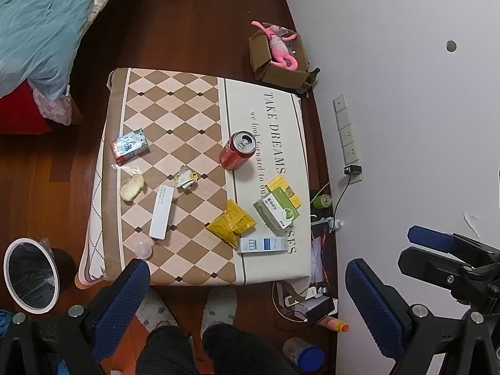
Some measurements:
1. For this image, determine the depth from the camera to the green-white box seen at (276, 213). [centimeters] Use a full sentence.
In camera coordinates, the green-white box seen at (276, 213) has a depth of 54.8 centimeters.
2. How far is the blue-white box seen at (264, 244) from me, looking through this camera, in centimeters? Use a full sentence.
The blue-white box seen at (264, 244) appears at a camera distance of 56.2 centimeters.
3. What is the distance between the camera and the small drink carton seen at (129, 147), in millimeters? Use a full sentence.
Measured from the camera, the small drink carton seen at (129, 147) is 502 millimeters away.
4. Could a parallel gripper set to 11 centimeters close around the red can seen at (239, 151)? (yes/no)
yes
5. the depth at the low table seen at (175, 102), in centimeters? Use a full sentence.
The range from the camera to the low table seen at (175, 102) is 59.7 centimeters.
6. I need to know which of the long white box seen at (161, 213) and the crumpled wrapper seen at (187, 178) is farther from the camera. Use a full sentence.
Ranking the long white box seen at (161, 213) and the crumpled wrapper seen at (187, 178) by depth, the farther comes out as the crumpled wrapper.
